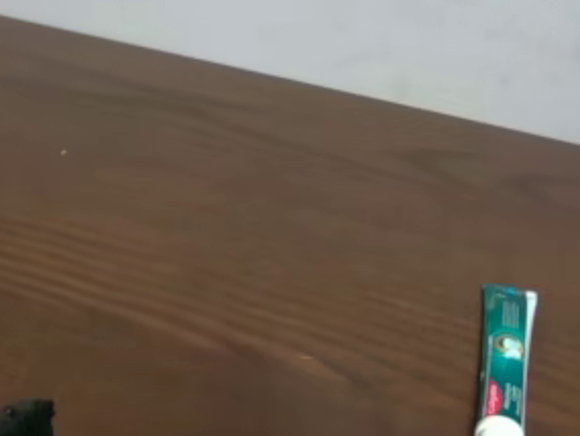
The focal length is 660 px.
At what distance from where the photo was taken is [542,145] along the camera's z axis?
1.884ft

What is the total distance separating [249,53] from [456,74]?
198 millimetres

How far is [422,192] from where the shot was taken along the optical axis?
486mm

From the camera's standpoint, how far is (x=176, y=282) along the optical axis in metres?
0.380

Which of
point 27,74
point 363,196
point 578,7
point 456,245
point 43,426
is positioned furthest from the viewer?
point 27,74

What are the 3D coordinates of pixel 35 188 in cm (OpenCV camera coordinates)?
(-16.2, -2.0, 44.4)

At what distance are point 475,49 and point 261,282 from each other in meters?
0.316

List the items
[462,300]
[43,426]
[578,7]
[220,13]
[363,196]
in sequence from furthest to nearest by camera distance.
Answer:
[220,13] > [578,7] > [363,196] > [462,300] > [43,426]

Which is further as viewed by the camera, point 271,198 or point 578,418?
point 271,198

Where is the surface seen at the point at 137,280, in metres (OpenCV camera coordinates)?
(-0.083, 0.034, 0.379)

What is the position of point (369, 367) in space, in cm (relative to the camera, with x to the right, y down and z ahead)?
(4.1, 7.6, 33.8)

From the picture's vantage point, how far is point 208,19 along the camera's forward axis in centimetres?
62.8

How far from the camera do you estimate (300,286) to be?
1.263 feet

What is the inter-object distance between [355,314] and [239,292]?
0.066 m

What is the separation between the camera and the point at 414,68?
1.947ft

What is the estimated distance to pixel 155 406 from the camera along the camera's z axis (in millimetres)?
308

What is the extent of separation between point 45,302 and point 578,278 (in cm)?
31.9

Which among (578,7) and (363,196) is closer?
(363,196)

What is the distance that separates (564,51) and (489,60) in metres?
0.065

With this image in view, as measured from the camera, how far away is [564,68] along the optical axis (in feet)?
1.814

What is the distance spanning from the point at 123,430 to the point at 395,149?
324mm

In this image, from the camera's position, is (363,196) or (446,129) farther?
(446,129)

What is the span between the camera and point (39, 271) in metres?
0.377
